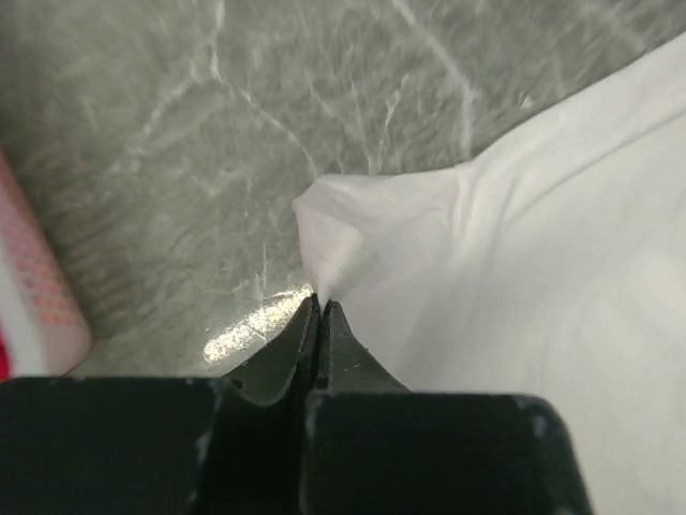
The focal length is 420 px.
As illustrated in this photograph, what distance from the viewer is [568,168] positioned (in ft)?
0.943

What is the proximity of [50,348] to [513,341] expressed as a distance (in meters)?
0.265

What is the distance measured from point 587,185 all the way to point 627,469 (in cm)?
18.8

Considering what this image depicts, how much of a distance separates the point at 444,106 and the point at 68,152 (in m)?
0.269

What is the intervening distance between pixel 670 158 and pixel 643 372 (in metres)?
0.149

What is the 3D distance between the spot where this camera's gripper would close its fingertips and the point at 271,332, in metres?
0.140

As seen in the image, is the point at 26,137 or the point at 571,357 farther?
the point at 26,137

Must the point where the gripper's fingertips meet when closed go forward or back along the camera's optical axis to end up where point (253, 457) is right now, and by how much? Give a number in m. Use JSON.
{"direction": "back", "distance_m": 0.098}

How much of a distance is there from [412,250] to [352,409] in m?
0.252

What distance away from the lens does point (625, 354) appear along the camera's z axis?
0.274 metres

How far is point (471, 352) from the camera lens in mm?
274

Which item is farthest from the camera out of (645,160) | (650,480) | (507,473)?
(645,160)

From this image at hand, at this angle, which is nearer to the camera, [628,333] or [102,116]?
[628,333]

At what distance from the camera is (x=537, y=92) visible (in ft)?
0.968

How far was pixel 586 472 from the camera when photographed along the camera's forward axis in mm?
267

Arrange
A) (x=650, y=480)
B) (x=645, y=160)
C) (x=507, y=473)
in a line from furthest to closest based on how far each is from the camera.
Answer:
(x=645, y=160) → (x=650, y=480) → (x=507, y=473)

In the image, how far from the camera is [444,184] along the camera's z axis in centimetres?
28.6

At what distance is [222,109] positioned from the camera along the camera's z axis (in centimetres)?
29.7

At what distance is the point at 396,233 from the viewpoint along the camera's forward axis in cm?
28.1

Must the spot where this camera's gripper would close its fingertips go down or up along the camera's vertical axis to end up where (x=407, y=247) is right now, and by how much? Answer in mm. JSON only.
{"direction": "up", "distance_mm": 26}

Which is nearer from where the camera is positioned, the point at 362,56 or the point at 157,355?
the point at 157,355

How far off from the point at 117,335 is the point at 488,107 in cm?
30.0

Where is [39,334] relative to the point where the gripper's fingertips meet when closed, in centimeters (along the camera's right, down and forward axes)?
(-12.7, 1.5, 3.3)

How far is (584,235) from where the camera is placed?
0.930 ft

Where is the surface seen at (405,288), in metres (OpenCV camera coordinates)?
(0.042, 0.018, 0.278)

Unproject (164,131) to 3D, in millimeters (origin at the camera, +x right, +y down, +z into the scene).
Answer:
(-126, -91, 296)

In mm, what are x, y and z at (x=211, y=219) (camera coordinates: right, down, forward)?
(-89, -28, 289)
